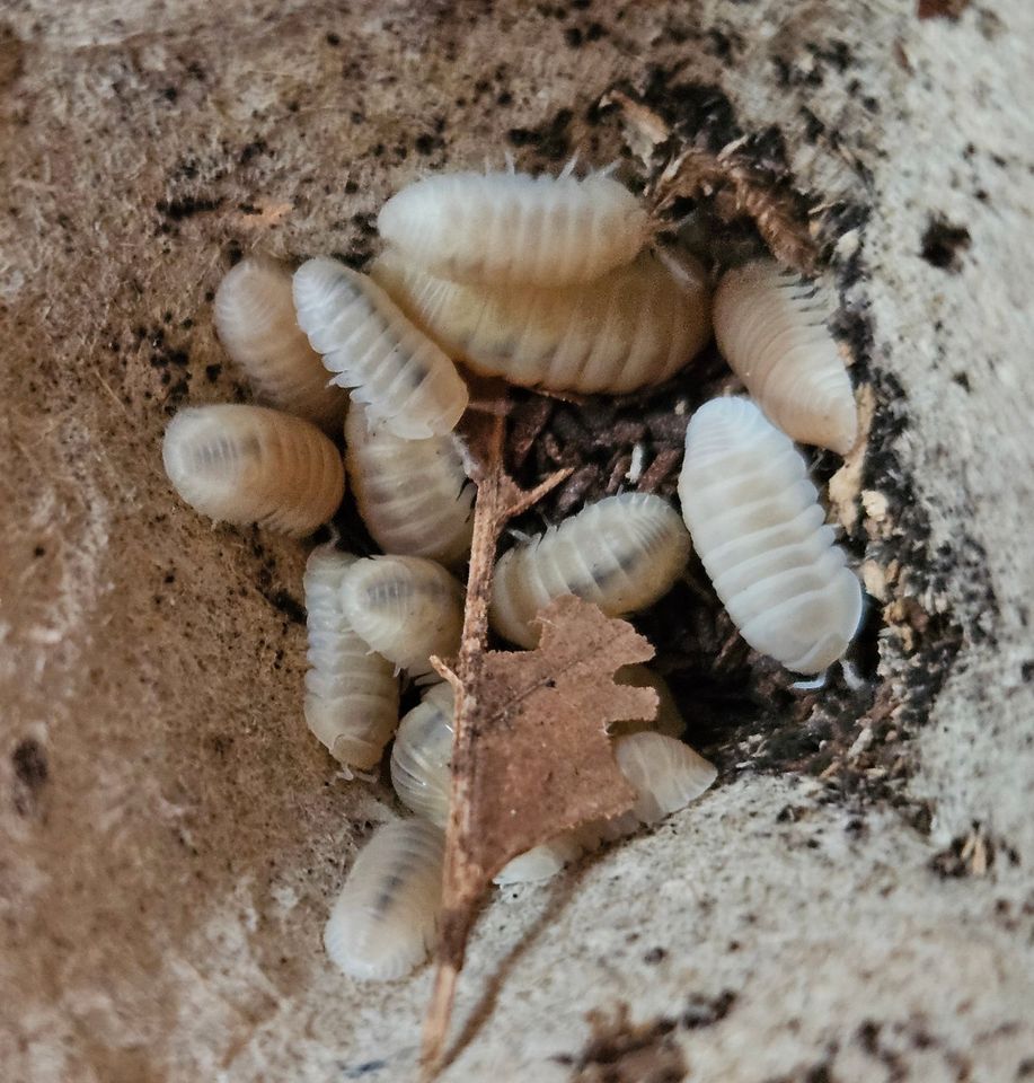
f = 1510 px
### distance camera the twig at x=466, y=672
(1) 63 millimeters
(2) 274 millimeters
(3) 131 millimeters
1

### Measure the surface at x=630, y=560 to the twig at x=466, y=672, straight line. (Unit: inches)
0.4 inches

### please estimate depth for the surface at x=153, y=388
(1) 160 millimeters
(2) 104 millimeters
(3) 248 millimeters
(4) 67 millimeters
4

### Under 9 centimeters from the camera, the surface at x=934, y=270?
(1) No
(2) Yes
2

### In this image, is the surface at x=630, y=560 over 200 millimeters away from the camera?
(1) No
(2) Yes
1

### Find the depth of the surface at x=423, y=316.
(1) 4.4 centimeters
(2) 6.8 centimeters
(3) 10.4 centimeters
2

